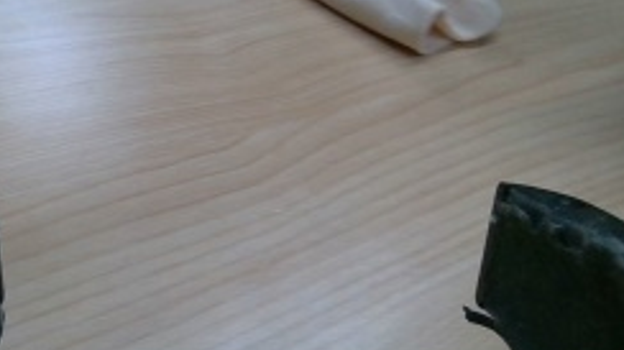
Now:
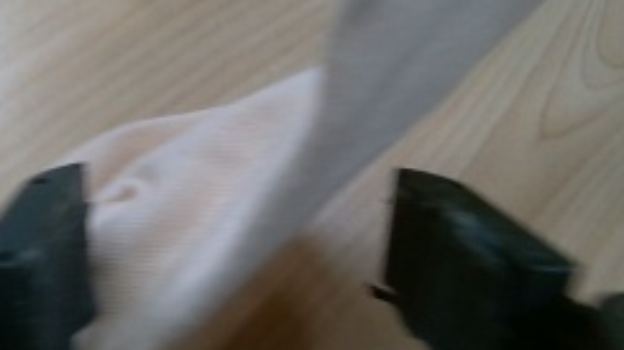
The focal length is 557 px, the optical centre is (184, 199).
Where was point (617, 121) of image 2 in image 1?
out of view
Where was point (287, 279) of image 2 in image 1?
hidden
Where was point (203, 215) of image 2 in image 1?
hidden
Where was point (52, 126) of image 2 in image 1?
[377, 165]
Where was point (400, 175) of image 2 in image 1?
on the gripper
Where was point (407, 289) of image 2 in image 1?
on the gripper
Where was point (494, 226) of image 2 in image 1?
on the gripper
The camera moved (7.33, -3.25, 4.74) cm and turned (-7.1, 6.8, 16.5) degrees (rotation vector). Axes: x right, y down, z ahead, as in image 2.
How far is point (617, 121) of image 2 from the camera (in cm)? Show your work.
Same point in image 1: out of view, so can't triangulate
Depth: about 16.3 cm
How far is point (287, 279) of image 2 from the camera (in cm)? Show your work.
Same point in image 1: hidden, so can't triangulate
Depth: about 13.0 cm
